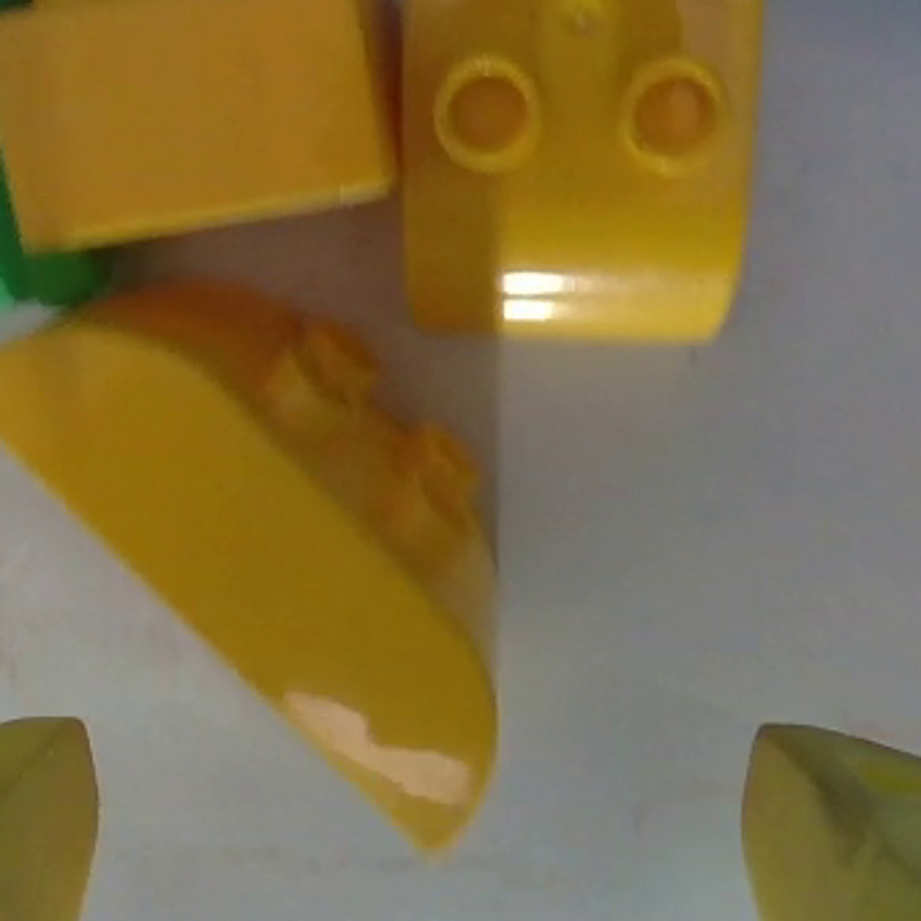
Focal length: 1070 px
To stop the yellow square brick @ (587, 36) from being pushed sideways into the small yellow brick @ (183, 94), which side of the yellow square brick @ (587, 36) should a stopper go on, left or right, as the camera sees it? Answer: left
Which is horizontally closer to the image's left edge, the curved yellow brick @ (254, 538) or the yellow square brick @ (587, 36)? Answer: the curved yellow brick
